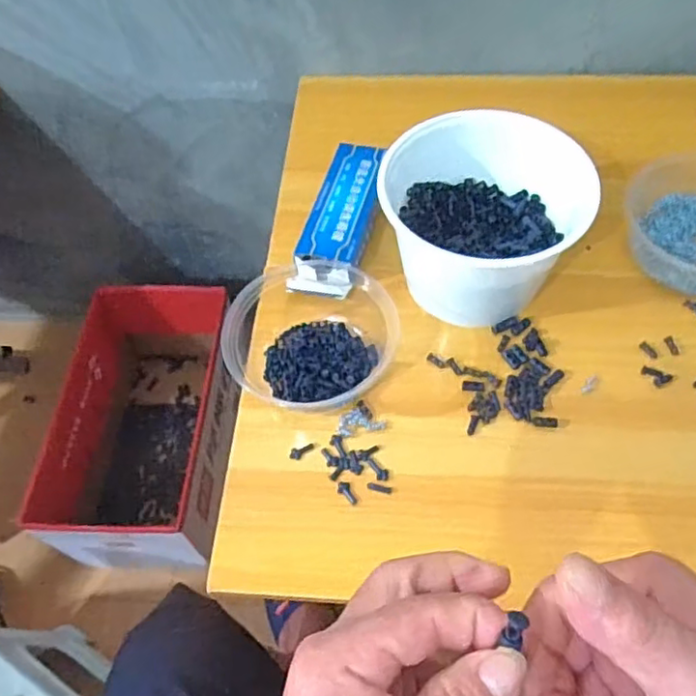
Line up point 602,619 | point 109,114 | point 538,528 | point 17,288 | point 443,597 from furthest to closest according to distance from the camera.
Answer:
1. point 17,288
2. point 109,114
3. point 538,528
4. point 443,597
5. point 602,619

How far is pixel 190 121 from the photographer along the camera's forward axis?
0.83 m

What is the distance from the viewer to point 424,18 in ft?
2.25

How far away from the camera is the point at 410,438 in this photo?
0.50 metres

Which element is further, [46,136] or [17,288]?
[17,288]

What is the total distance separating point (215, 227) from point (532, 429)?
2.136 ft

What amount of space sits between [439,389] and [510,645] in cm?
30.4

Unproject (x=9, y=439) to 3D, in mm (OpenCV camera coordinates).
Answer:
(-585, 158, 1090)

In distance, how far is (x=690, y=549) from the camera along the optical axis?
0.44 m

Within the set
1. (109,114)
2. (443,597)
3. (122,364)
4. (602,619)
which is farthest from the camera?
(122,364)

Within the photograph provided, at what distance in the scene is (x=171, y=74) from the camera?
30.36 inches

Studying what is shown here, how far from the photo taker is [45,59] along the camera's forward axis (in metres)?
0.78

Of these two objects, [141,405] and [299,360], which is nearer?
[299,360]

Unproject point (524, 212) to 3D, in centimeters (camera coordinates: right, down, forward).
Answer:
(15.6, -12.0, 55.8)

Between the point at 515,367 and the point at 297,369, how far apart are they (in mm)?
181

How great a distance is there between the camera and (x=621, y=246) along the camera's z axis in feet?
1.91

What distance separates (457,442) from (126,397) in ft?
2.38

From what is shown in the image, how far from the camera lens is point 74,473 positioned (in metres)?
0.91

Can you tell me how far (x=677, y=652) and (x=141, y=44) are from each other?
2.590ft

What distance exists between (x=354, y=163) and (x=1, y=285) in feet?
2.85

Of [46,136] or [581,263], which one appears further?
[46,136]

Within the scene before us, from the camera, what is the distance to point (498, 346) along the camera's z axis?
53.8cm

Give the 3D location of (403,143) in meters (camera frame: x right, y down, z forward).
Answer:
(0.045, -0.167, 0.516)
